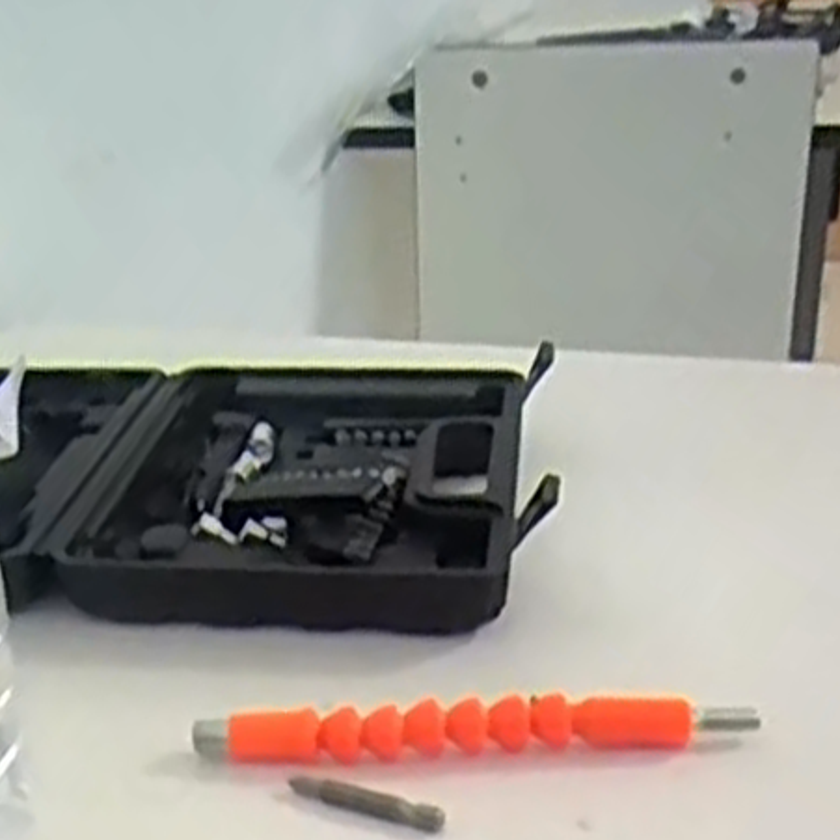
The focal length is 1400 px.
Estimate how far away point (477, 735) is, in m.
0.424
